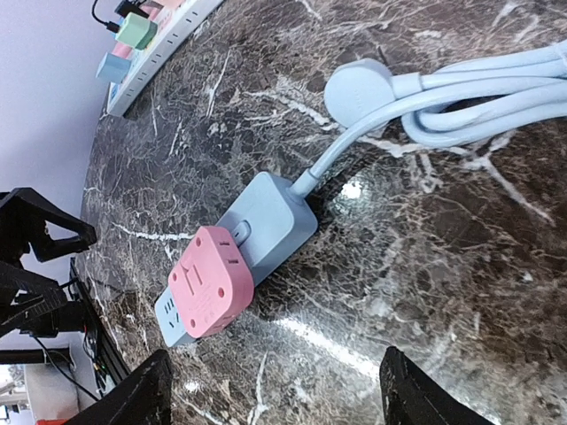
**Lining up with the white power strip — what's the left/right and up/down move for the gripper?**
Left: 12.1 cm / up: 16.1 cm

**Quick check: fingertips to the white power strip, along the approach axis, how far?**
30.8 cm

